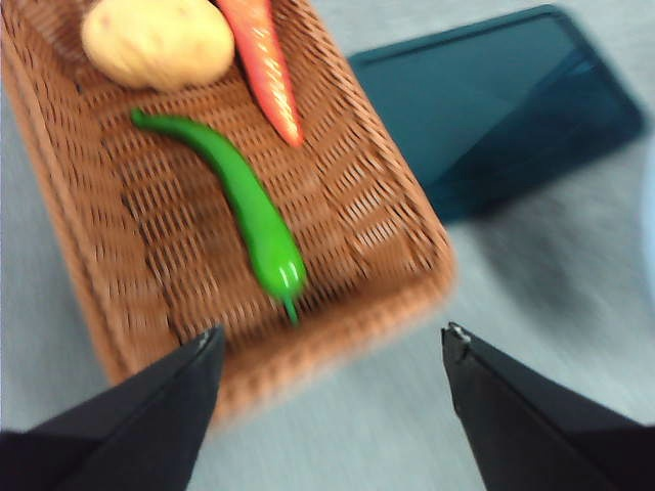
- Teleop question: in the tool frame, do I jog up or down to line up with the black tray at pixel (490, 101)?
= up
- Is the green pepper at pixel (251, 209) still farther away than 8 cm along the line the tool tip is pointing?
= yes
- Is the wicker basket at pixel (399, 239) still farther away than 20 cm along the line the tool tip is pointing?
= no
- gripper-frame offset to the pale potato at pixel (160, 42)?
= left: 10.8 cm, up: 8.9 cm, forward: 19.9 cm
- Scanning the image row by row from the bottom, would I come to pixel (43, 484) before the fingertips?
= yes
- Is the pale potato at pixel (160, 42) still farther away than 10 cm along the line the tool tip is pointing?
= yes
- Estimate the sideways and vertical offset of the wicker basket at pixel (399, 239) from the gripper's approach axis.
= right: 4.1 cm, down: 2.8 cm
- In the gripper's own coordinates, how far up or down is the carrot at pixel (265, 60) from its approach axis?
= up: 7.9 cm
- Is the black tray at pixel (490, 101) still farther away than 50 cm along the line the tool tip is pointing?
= no
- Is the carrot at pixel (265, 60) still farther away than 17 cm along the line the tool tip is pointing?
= yes
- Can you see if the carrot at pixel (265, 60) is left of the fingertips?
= yes
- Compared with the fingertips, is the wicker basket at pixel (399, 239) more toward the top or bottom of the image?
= top
